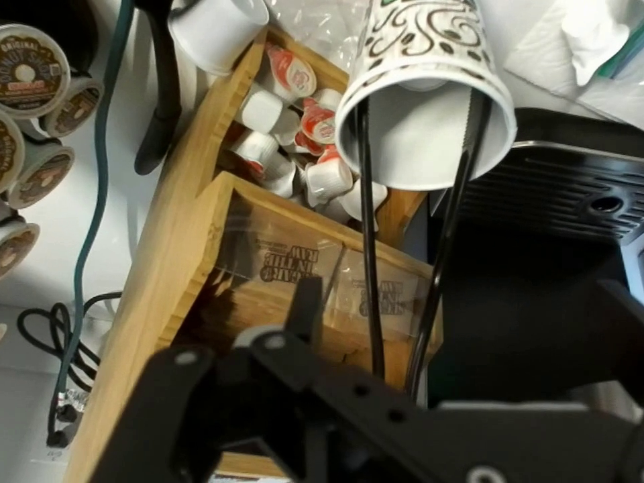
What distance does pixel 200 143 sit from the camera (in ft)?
1.154

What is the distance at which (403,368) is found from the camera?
0.347 metres

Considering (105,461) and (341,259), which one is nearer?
(105,461)

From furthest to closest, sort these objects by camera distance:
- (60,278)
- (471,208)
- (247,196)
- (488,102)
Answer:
(60,278), (471,208), (247,196), (488,102)

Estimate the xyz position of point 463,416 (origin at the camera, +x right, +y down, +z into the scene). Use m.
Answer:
(0.026, 0.032, 0.089)

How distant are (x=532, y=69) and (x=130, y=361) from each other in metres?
0.327

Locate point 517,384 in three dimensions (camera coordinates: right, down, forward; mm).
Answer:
(177, 130, 432)

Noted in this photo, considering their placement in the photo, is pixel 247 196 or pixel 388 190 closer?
pixel 247 196

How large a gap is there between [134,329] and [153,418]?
0.241 m

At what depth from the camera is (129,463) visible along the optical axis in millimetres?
82

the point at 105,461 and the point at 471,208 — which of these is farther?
the point at 471,208

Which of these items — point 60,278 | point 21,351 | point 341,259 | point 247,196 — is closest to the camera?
point 247,196

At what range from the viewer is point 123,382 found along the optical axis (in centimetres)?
28.8

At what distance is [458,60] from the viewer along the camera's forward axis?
8.31 inches

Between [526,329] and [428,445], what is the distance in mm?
416

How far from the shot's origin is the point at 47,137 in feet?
1.047

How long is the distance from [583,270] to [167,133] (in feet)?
1.325

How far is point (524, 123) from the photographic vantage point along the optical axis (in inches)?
14.40

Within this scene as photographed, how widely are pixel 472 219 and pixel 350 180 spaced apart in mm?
131

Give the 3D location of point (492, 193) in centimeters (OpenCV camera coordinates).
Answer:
(14.7, -4.1, 41.3)

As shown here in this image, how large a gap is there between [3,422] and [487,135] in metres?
0.959

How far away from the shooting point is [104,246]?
661 mm

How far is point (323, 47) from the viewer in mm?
333
